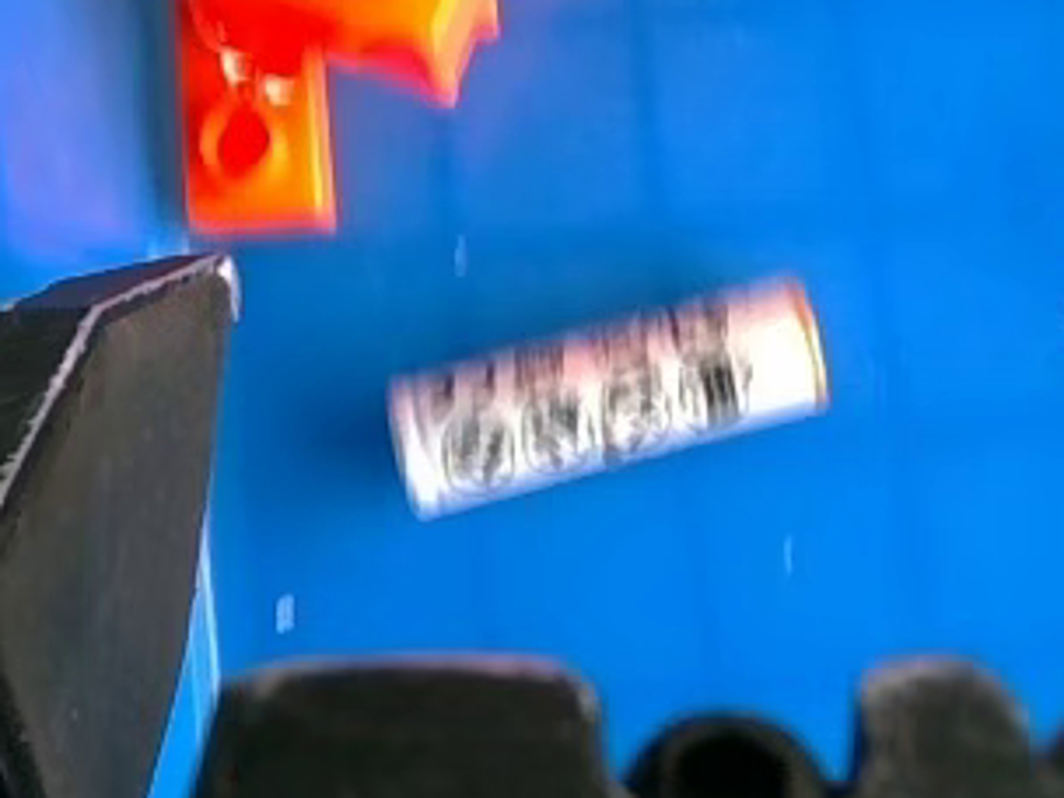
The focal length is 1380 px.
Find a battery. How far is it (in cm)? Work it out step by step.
Pixel: (607, 393)
Edge pixels: (398, 453), (820, 337)
Apparent size = √((820 − 398)² + (453 − 337)²) = 438 px
Physical size ≈ 4.6 cm
Distance = focal length × physical size ÷ apparent size = 1380 × 4.6 ÷ 438 = 14.5 cm
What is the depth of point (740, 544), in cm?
15.5
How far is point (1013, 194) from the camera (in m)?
0.163
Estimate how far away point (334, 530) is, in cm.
15.2
